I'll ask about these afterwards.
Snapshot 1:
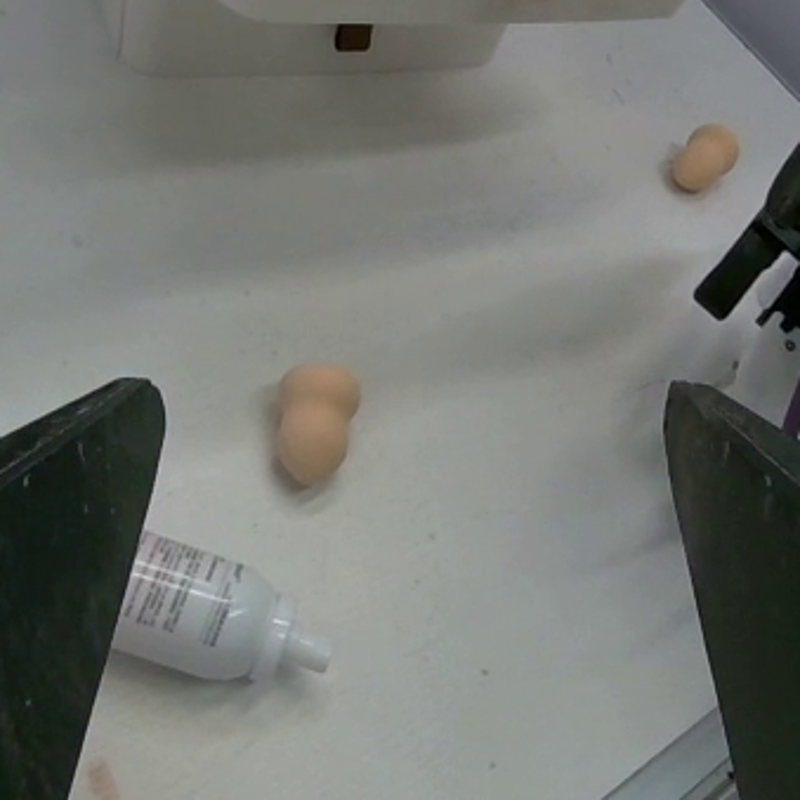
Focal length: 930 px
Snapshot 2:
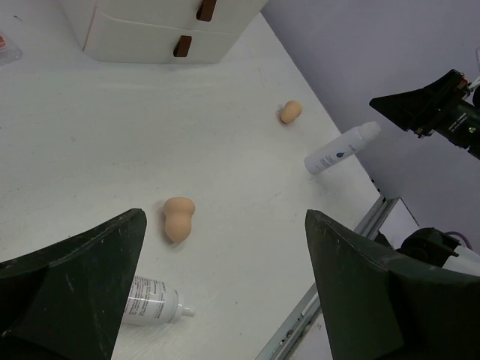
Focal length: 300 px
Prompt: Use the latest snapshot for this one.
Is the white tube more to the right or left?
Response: right

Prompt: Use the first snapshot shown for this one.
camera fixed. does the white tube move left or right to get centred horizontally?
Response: right

